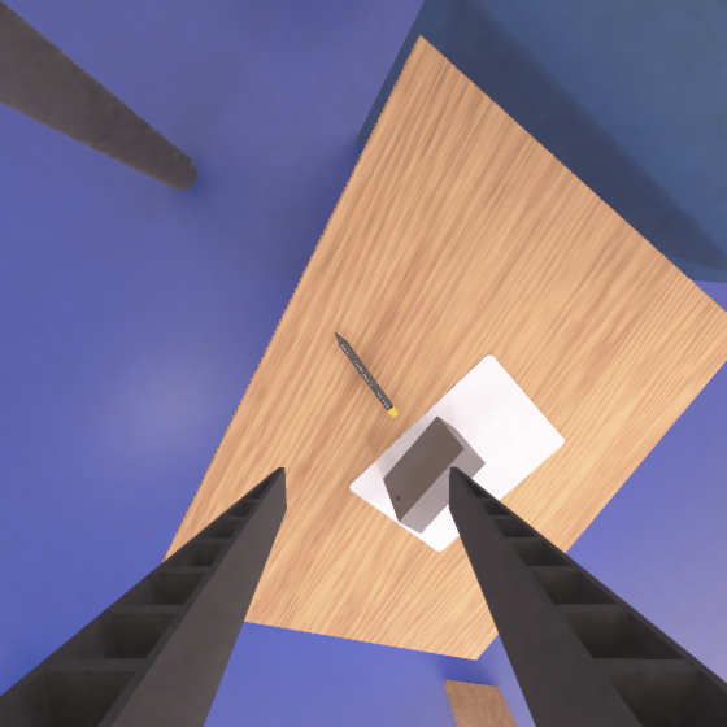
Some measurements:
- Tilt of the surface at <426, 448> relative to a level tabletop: 90°
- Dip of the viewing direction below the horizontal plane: 68°
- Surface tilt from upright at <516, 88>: 0°
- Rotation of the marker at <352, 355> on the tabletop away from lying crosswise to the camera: 57°
